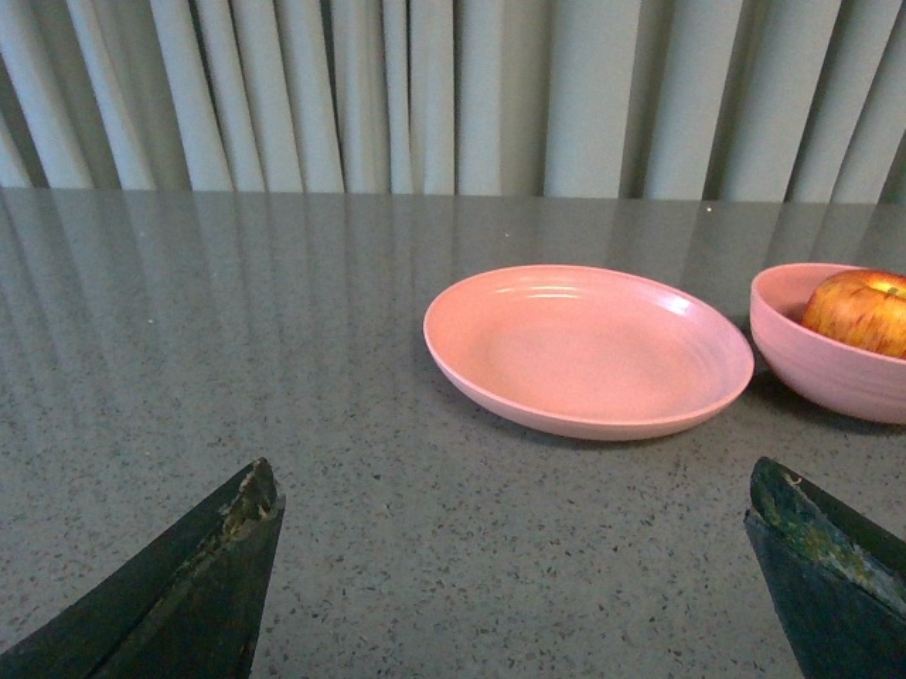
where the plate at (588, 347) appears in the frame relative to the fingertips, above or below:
above
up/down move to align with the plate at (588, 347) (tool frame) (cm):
12 down
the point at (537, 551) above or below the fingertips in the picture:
below
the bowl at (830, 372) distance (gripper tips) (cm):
25
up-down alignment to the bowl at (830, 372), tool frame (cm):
8 down
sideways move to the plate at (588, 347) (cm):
8 right
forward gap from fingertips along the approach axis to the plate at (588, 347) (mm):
243
